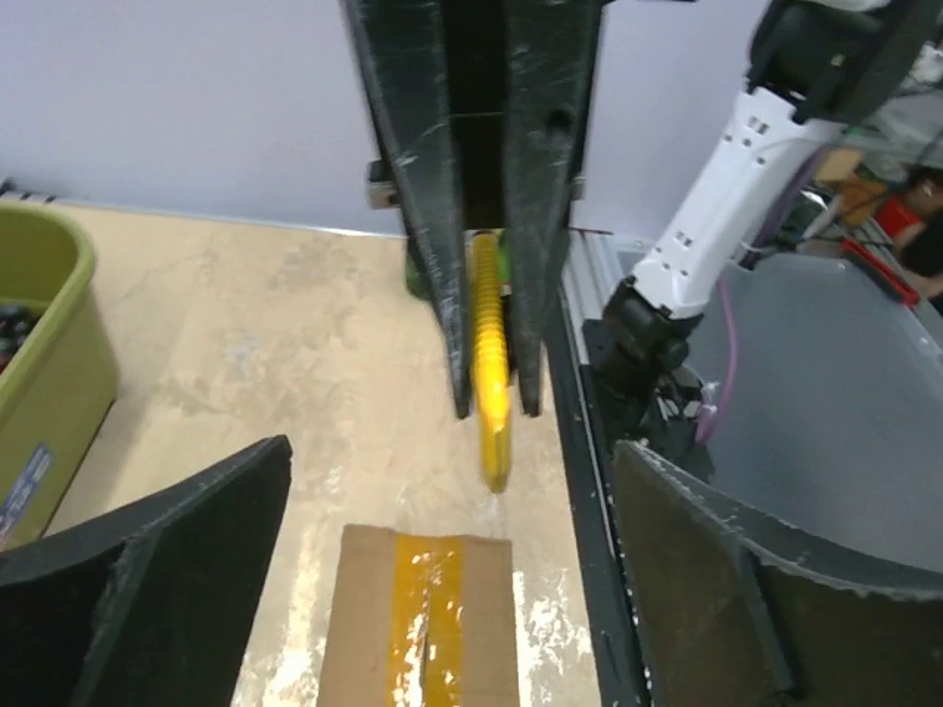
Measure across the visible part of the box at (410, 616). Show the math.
Actual size ≈ 10.6 cm
Opposite edges: (332, 616), (513, 616)
Size in pixels = 513 − 332 = 181 px
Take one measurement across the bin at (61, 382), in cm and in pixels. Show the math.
Actual size ≈ 23.2 cm
Opposite edges: (58, 217), (58, 504)
Size in pixels = 504 − 217 = 287 px
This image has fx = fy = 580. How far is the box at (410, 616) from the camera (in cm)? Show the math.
Depth = focal length × actual size ÷ size in pixels = 580 × 10.6 ÷ 181 = 34.0 cm
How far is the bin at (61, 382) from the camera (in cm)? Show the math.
Depth = focal length × actual size ÷ size in pixels = 580 × 23.2 ÷ 287 = 46.9 cm
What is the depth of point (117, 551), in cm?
7.8
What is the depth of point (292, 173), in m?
0.766
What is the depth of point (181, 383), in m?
0.578
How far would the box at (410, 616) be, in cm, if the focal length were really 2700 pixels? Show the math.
Depth = focal length × actual size ÷ size in pixels = 2700 × 10.6 ÷ 181 = 158.1 cm
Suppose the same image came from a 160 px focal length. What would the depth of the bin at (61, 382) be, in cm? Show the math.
Depth = focal length × actual size ÷ size in pixels = 160 × 23.2 ÷ 287 = 12.9 cm
